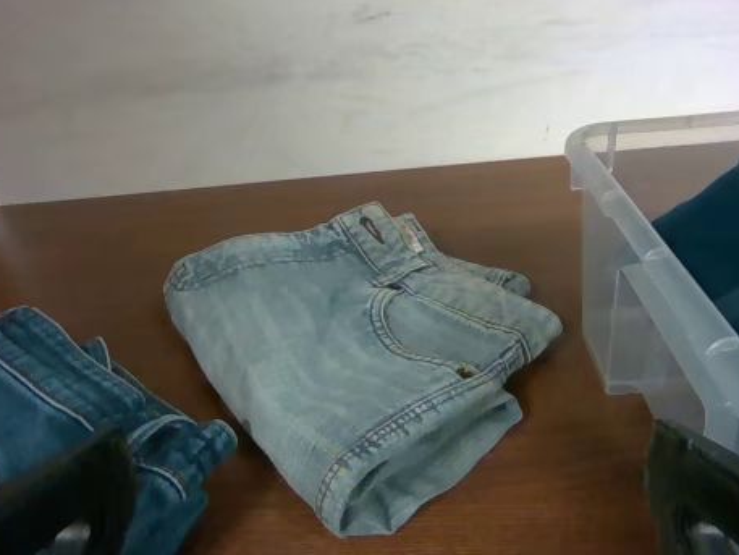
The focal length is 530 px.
(1) What distance lies between the denim located at (x=361, y=337) and the tips of the gripper?
[A] 720 mm [B] 498 mm [C] 345 mm [D] 238 mm
Solution: D
